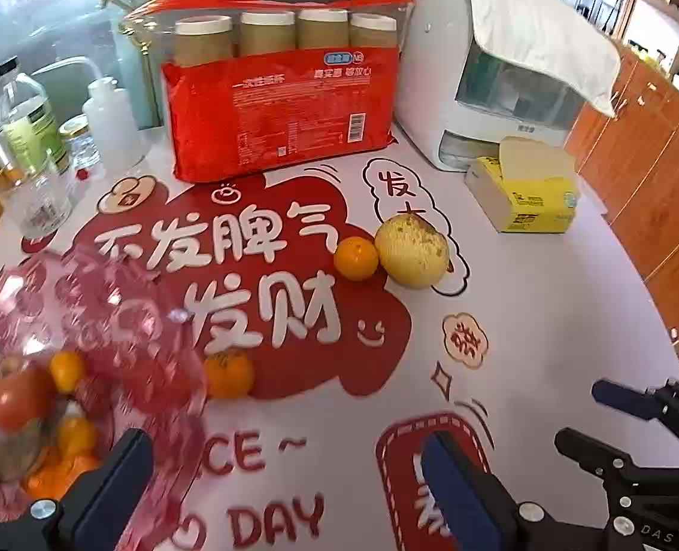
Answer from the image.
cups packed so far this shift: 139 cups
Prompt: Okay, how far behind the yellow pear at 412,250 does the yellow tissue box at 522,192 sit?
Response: approximately 0.092 m

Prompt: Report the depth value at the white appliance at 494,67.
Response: approximately 0.363 m

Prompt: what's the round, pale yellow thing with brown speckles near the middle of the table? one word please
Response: pear

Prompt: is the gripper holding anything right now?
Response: no, the gripper jaws are open and empty.

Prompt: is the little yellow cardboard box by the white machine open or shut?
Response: it's open, with its flap sticking up.

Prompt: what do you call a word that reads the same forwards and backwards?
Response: it's called a palindrome.

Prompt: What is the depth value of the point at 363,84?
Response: approximately 0.398 m

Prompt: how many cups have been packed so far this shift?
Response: 139 cups

